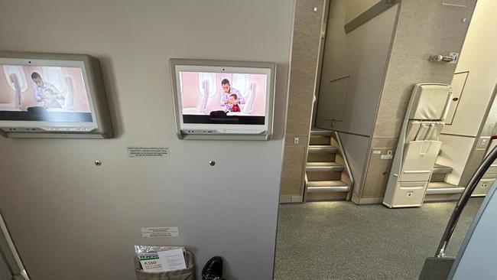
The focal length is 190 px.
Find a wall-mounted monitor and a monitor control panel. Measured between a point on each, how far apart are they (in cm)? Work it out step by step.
Wall-mounted monitor: at (223, 99), depth ≈ 61.8 cm
Monitor control panel: at (222, 131), depth ≈ 64.1 cm
Offset across the image ≈ 10.4 cm
Depth offset = 64.1 - 61.8 = 2.3 cm
Distance = √(offset across the image² + depth offset²) = √(10.4² + 2.3²) = 10.7 cm
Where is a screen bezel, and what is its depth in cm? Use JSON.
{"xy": [222, 69], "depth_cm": 60.1}
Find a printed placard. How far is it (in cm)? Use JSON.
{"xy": [147, 151], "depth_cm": 67.6}
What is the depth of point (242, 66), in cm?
60.3
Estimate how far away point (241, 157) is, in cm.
70.4
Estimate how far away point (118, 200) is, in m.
0.709
